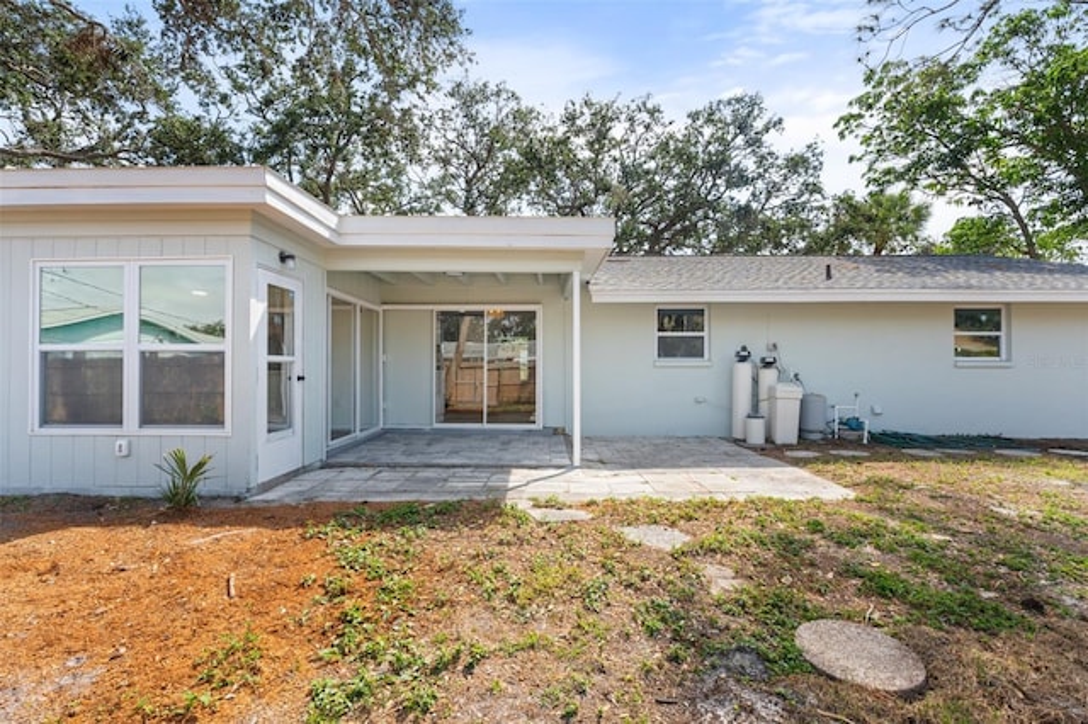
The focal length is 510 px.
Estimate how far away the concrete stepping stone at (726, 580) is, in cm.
316.7
